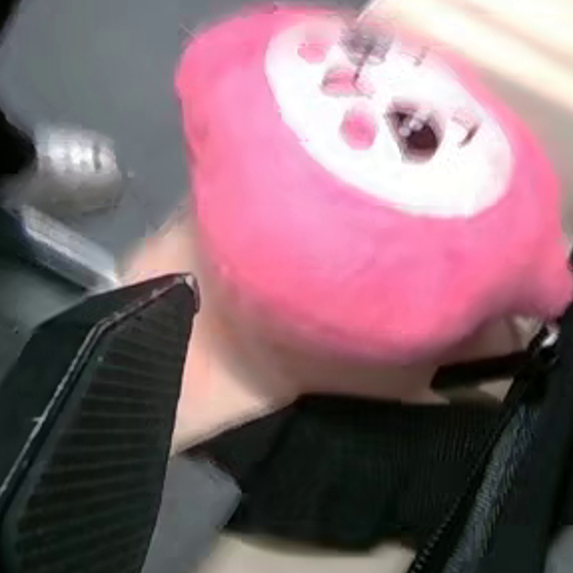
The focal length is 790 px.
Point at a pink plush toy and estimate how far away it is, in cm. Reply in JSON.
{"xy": [376, 202], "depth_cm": 18.2}
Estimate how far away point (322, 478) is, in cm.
19.0
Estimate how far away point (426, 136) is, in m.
0.195
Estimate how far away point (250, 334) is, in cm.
19.5
